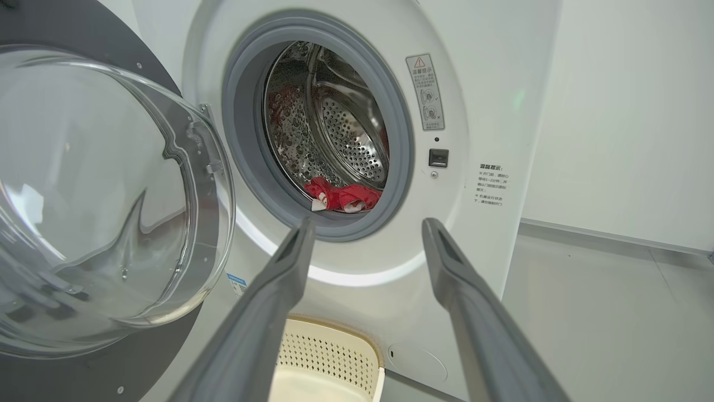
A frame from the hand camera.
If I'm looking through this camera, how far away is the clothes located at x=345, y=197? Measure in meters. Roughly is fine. 0.48 metres.
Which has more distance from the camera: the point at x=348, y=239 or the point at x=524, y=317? The point at x=524, y=317.
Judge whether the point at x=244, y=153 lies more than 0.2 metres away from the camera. Yes.
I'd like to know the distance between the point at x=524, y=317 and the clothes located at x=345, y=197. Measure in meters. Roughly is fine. 0.51 metres.
